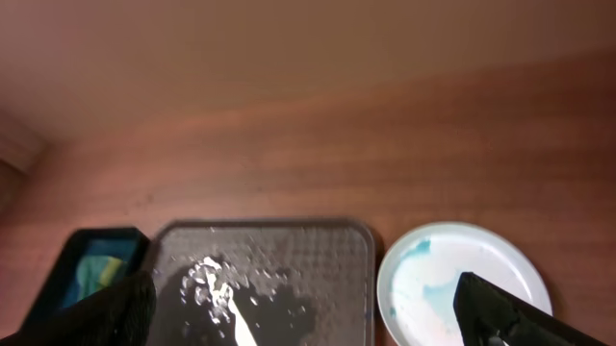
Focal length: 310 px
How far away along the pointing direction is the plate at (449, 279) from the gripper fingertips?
23.6cm in the pointing direction.
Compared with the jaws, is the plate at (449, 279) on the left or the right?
Pretty sure it's right.
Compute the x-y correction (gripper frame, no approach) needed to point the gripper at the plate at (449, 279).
The gripper should go 18.4cm right and 22.1cm down.
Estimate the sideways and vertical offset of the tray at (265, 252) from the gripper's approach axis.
It's 6.7cm left and 25.5cm down.
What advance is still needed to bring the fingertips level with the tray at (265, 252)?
Approximately 33.1cm.
